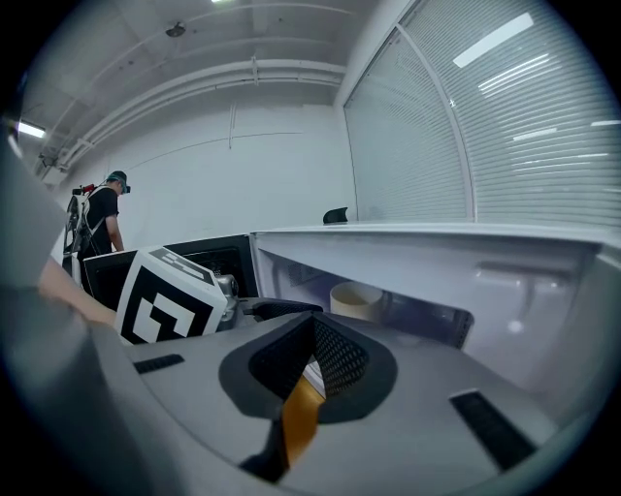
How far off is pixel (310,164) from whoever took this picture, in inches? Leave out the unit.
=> 65.3
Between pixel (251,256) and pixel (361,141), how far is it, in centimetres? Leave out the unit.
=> 153.8
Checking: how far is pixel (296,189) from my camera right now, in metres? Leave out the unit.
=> 1.665
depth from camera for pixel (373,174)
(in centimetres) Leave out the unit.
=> 118.4
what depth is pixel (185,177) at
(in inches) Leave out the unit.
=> 55.5
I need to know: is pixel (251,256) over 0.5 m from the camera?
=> No
